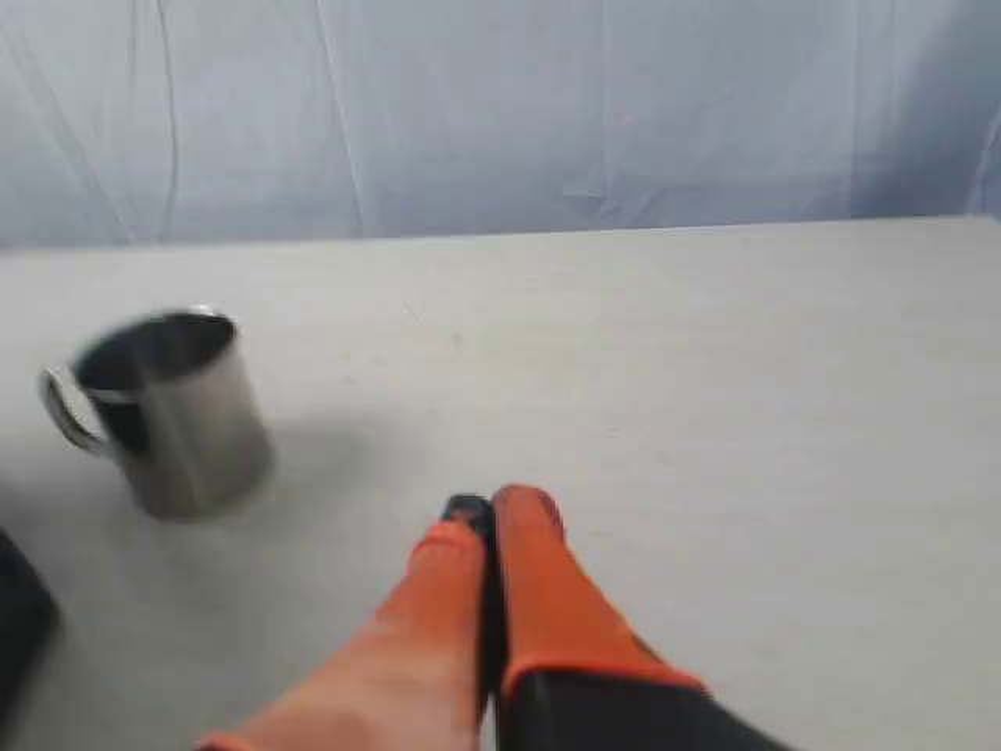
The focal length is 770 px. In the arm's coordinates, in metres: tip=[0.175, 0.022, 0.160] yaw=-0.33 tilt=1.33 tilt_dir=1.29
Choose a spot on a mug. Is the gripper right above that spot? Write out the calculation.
Mug: pixel (169, 410)
Going straight down, the gripper lands: below the picture
Gap right in the picture ~ -0.182 m
Gap up in the picture ~ 0.219 m
Picture right, in the arm's axes = (cos(yaw), sin(yaw)) = (cos(-0.33), sin(-0.33)) = (0.946, -0.324)
Picture up, in the arm's axes = (-sin(yaw), cos(yaw)) = (0.324, 0.946)
Move = gap right * picture right + gap up * picture up = -0.182 * (0.946, -0.324) + 0.219 * (0.324, 0.946) = (-0.101, 0.266) m
Target = tip + move = (0.175, 0.022) + (-0.101, 0.266) = (0.074, 0.288) m
Length of the move = sqrt((-0.101)**2 + 0.266**2) = 0.285 m
Lined up (within 0.02 m)? 0.285 >= 0.02, so no
